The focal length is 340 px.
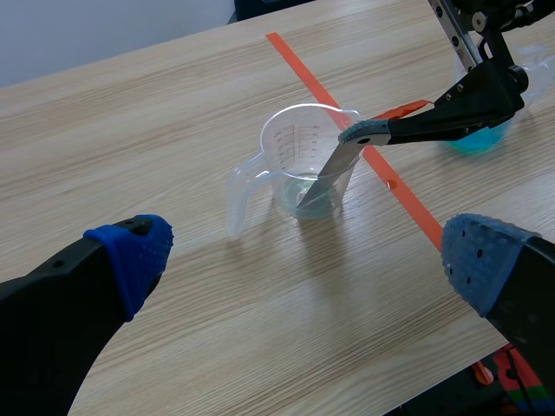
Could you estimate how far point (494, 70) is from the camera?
0.617ft

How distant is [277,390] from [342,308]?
89 millimetres

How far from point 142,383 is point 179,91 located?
1.257ft

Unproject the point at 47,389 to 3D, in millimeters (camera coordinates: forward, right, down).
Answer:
(69, -48, 36)

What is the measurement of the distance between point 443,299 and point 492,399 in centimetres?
8.4

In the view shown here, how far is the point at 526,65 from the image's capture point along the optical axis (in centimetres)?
36.9

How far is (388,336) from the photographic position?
0.965ft

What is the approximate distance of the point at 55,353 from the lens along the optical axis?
2.79 inches

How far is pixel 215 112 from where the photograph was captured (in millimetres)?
462

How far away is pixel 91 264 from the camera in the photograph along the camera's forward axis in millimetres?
79

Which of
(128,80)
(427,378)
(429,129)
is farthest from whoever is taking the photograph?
(128,80)

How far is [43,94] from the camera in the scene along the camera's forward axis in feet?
1.656

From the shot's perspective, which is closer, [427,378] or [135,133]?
[427,378]

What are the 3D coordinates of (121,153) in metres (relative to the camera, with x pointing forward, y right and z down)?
(0.429, -0.200, -0.077)

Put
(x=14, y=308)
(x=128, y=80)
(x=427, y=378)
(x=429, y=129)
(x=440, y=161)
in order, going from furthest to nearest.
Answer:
1. (x=128, y=80)
2. (x=440, y=161)
3. (x=427, y=378)
4. (x=429, y=129)
5. (x=14, y=308)

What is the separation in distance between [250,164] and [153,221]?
20.3 cm

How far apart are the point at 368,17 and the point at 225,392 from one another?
59.9cm

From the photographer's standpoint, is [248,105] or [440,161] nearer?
[440,161]

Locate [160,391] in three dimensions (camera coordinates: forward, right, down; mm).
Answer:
(279, -99, 146)

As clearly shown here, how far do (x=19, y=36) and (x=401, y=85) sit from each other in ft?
2.594

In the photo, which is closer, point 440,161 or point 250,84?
point 440,161

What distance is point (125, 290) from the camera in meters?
0.091

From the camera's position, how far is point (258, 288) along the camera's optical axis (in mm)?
324
